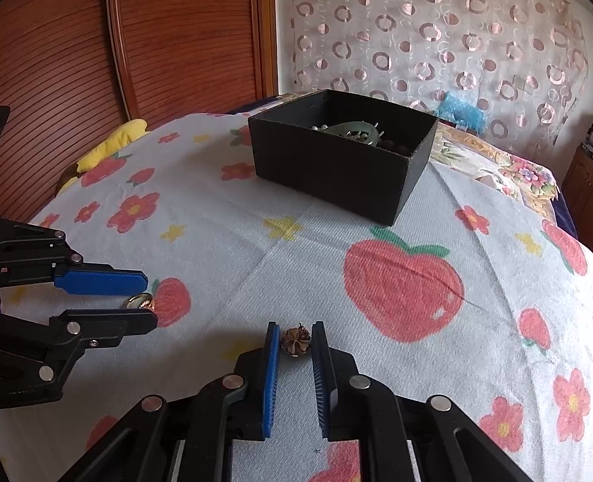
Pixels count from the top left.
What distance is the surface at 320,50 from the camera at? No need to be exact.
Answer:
67 inches
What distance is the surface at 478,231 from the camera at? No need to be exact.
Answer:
7 inches
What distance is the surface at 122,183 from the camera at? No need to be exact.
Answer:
10 inches
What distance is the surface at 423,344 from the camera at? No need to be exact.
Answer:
5 inches
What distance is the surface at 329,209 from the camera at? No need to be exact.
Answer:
8 inches
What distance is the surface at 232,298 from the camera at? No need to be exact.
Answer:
6 inches
